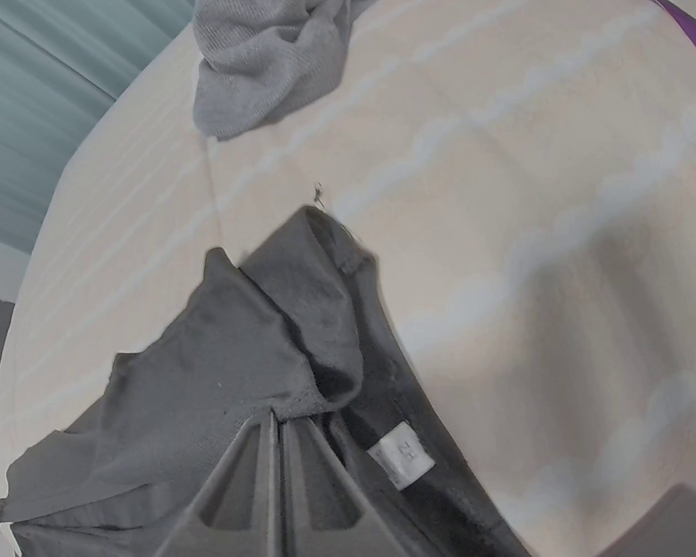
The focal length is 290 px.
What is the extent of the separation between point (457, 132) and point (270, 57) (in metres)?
0.142

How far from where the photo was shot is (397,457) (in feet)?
0.338

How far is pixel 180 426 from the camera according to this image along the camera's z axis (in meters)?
0.129

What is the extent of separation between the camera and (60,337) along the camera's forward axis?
0.267 meters

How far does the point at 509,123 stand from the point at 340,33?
177 millimetres

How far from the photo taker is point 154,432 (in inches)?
5.21

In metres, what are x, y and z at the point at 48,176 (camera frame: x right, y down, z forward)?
(-1.819, -0.649, 1.118)

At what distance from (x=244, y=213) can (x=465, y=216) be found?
0.136 m

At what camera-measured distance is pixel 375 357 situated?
11.5cm

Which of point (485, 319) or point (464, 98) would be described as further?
point (464, 98)

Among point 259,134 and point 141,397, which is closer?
point 141,397

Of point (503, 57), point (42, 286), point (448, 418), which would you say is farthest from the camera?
point (42, 286)

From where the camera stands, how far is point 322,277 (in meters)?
0.125

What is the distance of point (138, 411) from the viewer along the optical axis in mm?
143

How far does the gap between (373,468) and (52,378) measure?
427mm

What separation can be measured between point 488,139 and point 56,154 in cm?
205.7

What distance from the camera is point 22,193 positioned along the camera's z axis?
43.15 inches

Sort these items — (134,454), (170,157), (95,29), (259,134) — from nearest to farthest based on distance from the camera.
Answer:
(134,454) → (259,134) → (170,157) → (95,29)

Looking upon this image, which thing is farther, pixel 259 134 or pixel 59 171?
pixel 59 171

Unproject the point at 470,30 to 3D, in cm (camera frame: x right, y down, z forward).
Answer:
(9.9, -17.1, 16.6)

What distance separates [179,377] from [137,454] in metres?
0.059

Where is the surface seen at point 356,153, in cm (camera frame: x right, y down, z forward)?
(0.8, -7.4, 16.7)

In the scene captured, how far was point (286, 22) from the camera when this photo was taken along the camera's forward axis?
17.5 cm
